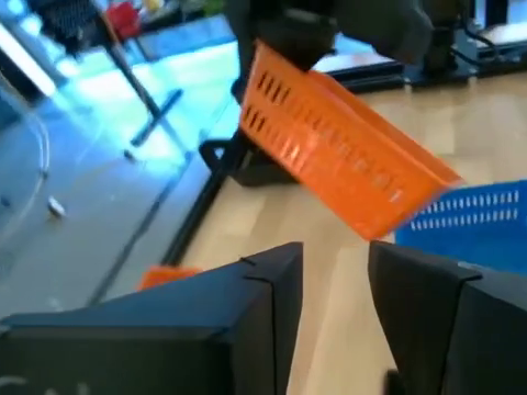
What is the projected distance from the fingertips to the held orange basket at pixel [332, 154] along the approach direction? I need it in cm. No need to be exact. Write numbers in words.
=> Thirteen centimetres.
